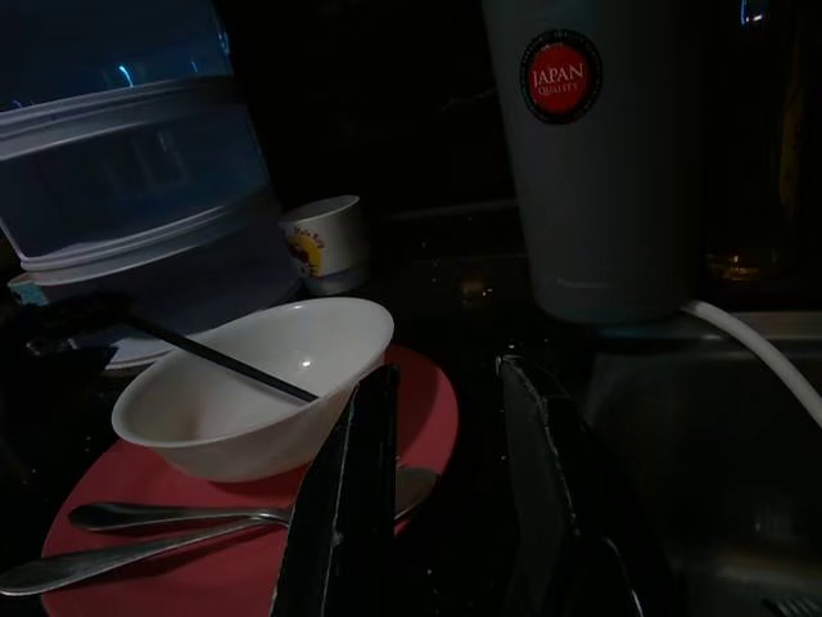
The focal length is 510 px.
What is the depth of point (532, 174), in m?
0.323
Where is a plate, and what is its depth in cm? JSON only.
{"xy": [221, 577], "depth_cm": 21.0}
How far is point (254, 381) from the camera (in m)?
0.321
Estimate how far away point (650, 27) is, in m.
0.259
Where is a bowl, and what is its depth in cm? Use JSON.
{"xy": [215, 423], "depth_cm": 30.6}
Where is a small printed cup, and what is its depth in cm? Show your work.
Position in the image: (324, 230)
Endpoints: (292, 255), (365, 238)
Size in pixels = √((365 - 292)² + (255 - 238)²) = 75 px
True size ≈ 7.2 cm
Distance = focal length × true size / size in pixels = 510 × 7.2 / 75 = 49.0 cm
